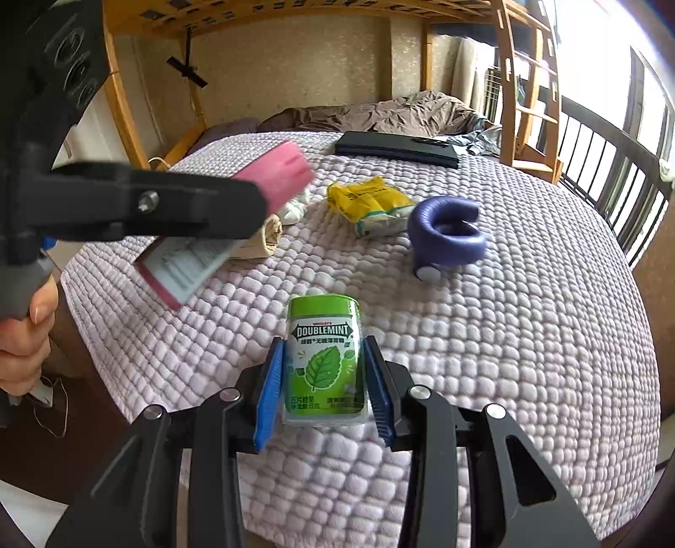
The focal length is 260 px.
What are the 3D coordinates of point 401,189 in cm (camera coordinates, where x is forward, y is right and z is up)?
(22.2, 7.1, 8.6)

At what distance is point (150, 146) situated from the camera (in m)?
1.633

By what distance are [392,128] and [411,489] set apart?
1.740 m

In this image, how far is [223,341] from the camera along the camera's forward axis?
0.137 meters

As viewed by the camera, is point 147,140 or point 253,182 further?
point 147,140

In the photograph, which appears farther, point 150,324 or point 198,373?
point 150,324

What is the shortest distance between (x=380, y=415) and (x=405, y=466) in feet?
0.132

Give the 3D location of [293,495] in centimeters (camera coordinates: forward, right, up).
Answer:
(8.3, -1.3, -9.1)

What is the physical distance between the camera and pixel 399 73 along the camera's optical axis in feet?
5.363

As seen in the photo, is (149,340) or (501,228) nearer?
(149,340)

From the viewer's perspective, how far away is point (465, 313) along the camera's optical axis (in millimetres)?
135

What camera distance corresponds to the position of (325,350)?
0.108 metres

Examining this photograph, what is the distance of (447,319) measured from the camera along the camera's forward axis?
0.439 ft

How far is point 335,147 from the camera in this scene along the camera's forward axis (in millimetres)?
281

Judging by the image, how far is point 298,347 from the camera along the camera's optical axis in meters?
0.110

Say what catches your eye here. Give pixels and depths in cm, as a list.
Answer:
- quilted bed cover (527, 337): 11.7 cm
- green Doublemint gum bottle (324, 358): 10.6 cm

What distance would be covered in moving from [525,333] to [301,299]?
0.134 meters

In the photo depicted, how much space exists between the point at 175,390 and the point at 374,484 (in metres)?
0.112
